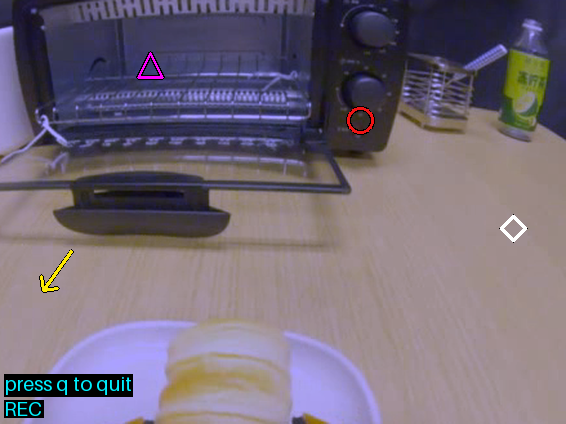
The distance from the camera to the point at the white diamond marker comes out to 296mm.
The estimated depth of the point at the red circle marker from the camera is 350mm.
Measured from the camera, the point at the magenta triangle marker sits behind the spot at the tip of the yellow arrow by 309mm.
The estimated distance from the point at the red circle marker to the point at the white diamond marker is 160mm.
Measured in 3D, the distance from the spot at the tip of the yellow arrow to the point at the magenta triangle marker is 415mm.
